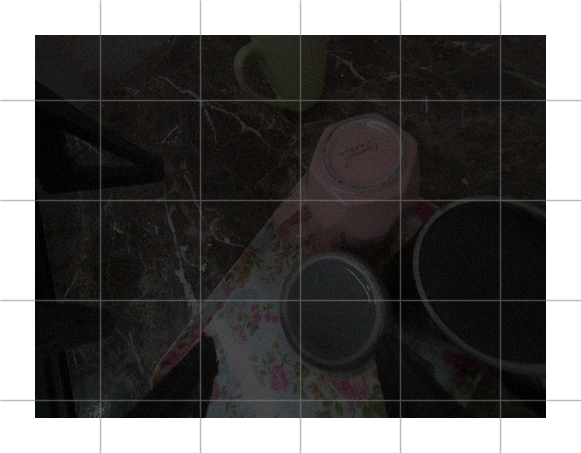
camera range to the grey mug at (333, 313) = 0.111 meters.
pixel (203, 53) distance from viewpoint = 0.397 meters.
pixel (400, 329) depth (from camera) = 0.184 meters.
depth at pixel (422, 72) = 0.268 meters.
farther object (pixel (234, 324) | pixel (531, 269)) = Pixel (234, 324).
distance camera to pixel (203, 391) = 0.085 meters.
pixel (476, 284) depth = 0.103 meters.
